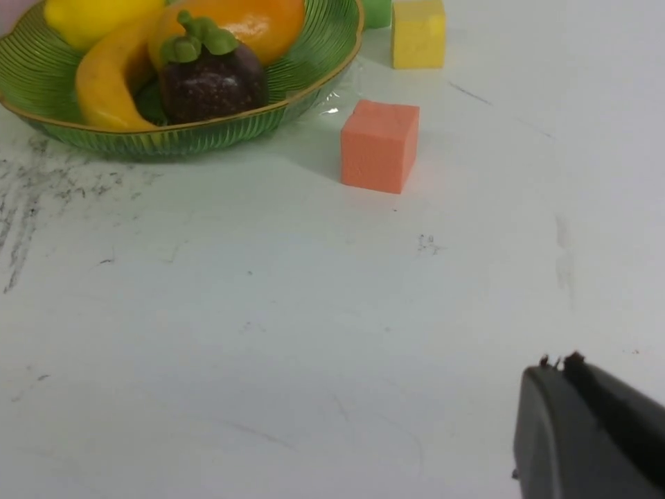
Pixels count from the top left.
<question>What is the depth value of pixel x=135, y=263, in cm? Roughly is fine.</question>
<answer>31 cm.</answer>
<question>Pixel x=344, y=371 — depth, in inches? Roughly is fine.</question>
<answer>10 in.</answer>
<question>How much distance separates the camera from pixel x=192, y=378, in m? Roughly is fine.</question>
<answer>0.26 m.</answer>
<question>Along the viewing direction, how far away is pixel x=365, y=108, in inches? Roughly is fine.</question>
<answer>14 in.</answer>
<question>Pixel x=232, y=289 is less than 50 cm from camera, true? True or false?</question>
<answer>True.</answer>
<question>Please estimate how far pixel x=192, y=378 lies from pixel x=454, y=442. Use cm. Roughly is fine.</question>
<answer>11 cm.</answer>
